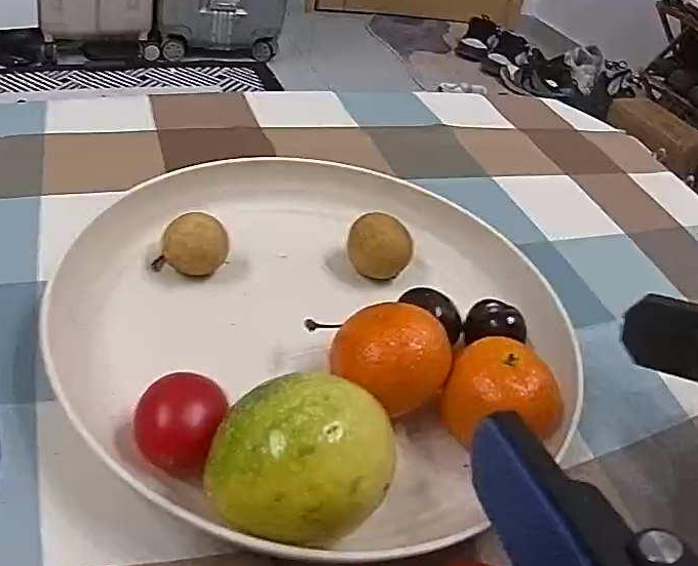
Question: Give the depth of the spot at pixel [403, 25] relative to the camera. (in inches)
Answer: Approximately 93.5 in.

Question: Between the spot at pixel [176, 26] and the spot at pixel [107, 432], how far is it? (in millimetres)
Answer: Approximately 1663 mm.

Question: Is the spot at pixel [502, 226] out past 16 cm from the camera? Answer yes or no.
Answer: Yes.

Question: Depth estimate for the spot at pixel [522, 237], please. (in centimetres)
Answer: Approximately 39.0 cm.

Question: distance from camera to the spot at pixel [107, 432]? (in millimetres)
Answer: Approximately 217 mm.

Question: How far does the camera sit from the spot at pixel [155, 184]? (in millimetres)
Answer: Approximately 297 mm.

